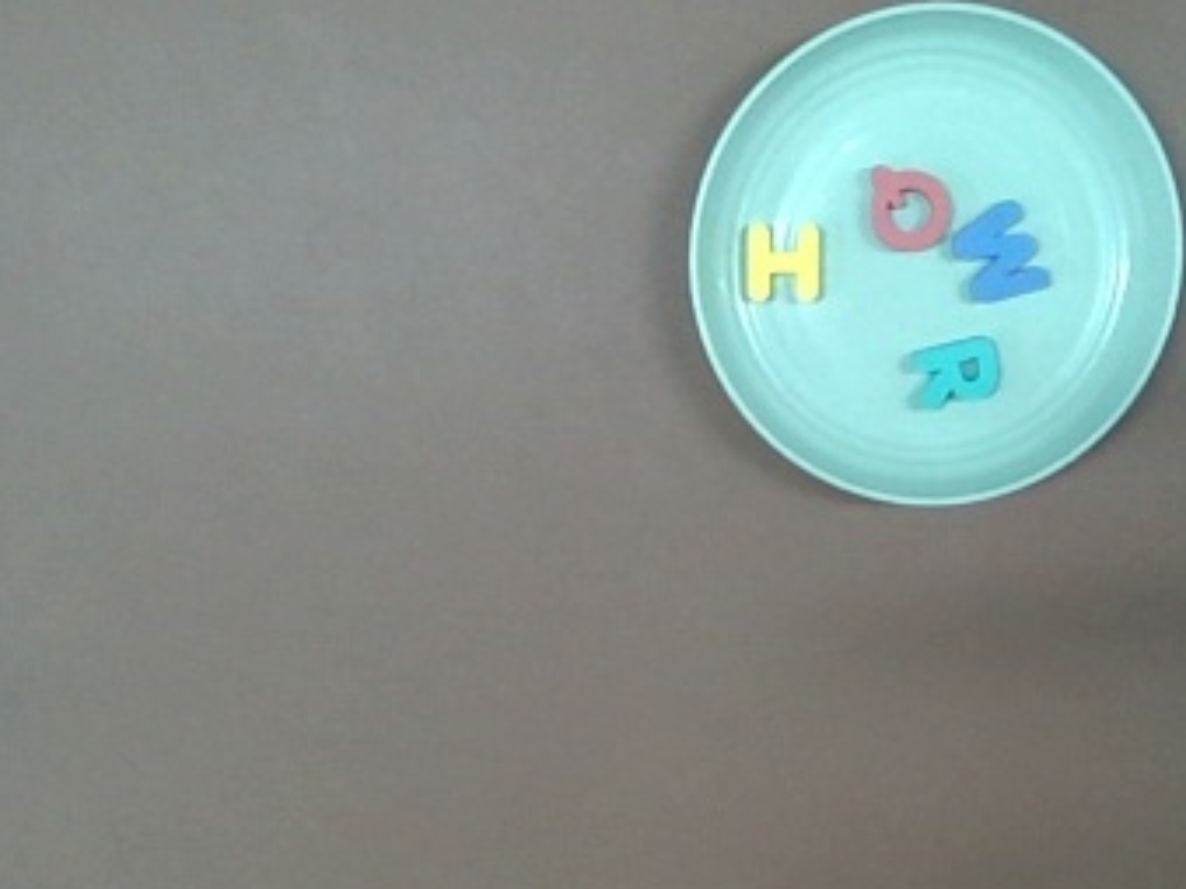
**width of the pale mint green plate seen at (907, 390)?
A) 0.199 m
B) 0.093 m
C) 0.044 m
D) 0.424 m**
A

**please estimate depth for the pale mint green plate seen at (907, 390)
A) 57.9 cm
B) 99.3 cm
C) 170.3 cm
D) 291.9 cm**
A

